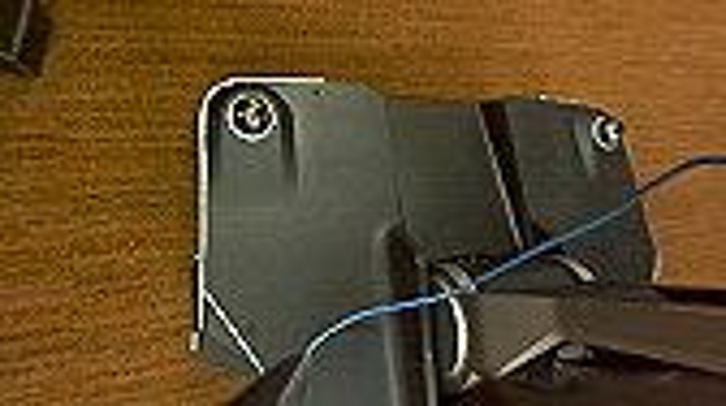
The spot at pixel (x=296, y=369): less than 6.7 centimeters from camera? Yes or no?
No
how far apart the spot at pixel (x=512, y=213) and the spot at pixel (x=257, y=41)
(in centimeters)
58.1
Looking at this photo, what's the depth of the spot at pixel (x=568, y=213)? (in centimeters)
56.2
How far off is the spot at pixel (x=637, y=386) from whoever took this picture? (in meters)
0.271
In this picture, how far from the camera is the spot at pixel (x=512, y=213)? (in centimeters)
55.9
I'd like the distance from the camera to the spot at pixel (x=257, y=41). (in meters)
0.775
